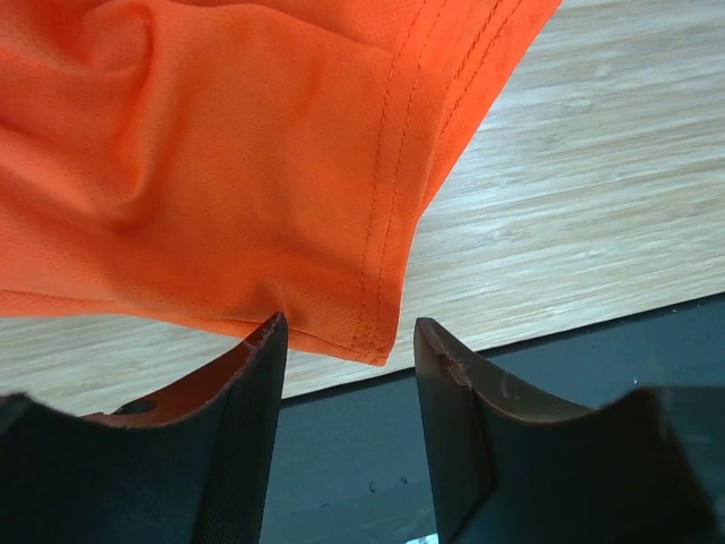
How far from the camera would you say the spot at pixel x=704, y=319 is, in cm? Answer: Roughly 21.3 centimeters from the viewpoint.
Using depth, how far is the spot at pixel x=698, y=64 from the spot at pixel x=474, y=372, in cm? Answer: That's roughly 15.3 centimeters.
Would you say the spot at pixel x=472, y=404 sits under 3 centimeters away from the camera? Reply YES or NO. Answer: NO.
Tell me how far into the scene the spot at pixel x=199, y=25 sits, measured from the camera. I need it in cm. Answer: That's 11.0 centimeters.
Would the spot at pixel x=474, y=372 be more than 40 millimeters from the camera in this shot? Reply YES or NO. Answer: YES.
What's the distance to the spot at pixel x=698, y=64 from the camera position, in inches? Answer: Looks like 6.3 inches.
